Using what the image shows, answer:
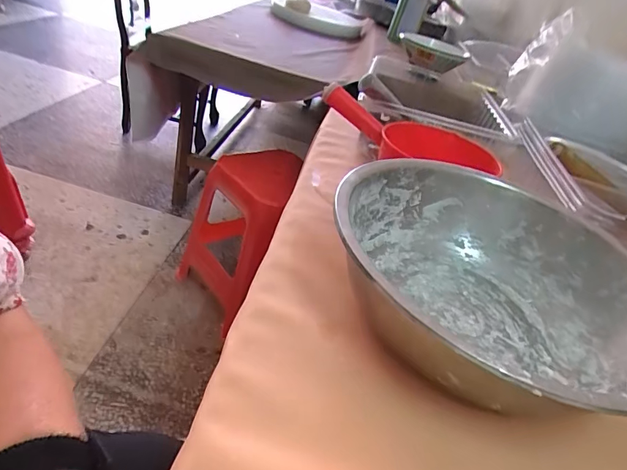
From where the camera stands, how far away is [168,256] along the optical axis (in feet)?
4.73

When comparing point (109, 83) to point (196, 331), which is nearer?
point (196, 331)

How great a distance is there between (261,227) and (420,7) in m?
0.92

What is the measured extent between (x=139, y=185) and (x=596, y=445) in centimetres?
170.1

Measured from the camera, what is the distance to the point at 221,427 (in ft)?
1.01

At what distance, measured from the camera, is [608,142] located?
925 millimetres

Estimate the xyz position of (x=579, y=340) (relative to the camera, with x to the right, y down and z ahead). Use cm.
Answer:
(29.4, 11.8, 48.7)

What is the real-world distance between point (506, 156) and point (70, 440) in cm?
93.5

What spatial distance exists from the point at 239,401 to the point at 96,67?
269.5cm

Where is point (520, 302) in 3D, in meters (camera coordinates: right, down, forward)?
(0.256, 0.084, 0.540)

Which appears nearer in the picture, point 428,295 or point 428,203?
point 428,295

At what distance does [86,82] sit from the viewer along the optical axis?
2287 millimetres

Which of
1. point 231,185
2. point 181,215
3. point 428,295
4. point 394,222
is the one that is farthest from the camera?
point 181,215

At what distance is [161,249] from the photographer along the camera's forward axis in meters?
1.46

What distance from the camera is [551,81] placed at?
0.91 meters

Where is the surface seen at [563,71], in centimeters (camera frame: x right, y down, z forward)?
(50.8, -33.5, 89.9)

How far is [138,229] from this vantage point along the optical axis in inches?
60.09

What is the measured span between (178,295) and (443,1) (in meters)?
2.02

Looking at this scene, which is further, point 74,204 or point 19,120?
point 19,120

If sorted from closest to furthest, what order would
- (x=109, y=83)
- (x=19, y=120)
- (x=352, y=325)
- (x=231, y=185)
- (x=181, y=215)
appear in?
1. (x=352, y=325)
2. (x=231, y=185)
3. (x=181, y=215)
4. (x=19, y=120)
5. (x=109, y=83)

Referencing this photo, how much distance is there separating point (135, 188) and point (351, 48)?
100.0 centimetres

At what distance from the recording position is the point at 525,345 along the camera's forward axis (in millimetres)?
479

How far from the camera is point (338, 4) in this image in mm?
1779
